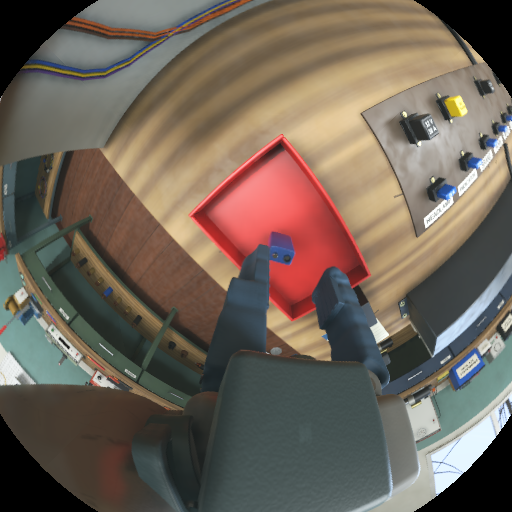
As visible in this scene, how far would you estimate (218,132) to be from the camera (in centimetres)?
17.2

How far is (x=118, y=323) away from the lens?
1382 millimetres

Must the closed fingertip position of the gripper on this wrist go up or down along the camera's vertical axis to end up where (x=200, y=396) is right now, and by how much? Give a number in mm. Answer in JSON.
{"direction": "down", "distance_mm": 31}

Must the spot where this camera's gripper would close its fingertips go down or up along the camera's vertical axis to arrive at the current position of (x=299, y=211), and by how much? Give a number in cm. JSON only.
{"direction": "up", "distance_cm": 5.9}

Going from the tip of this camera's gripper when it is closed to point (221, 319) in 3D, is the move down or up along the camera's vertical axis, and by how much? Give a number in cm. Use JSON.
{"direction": "down", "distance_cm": 1.9}

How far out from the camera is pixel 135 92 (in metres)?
0.132

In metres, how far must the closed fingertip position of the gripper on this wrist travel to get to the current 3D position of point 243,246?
0.088

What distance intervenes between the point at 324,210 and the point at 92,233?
1898mm

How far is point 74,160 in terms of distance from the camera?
868 millimetres

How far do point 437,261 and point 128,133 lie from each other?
0.553 meters

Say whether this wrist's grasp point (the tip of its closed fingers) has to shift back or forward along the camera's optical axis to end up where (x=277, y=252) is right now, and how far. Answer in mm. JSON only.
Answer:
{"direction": "forward", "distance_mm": 34}

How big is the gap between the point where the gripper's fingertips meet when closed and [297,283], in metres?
0.120

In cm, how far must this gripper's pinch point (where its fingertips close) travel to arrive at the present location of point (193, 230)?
13.0

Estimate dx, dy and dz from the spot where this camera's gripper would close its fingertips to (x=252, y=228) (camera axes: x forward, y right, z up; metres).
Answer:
(0.070, -0.012, 0.040)

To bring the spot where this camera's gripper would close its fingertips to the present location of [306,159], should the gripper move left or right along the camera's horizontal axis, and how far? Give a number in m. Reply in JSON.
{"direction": "right", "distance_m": 0.050}

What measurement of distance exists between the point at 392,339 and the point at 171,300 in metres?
2.090

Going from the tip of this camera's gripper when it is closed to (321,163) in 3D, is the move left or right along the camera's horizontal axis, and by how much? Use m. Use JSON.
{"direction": "right", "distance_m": 0.067}

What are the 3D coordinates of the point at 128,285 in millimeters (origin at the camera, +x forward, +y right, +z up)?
(1427, -1224, -283)

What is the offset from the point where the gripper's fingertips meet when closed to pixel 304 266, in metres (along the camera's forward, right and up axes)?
(0.089, 0.058, -0.008)

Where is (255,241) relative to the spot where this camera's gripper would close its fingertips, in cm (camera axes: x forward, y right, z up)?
(7.8, -0.8, 2.4)
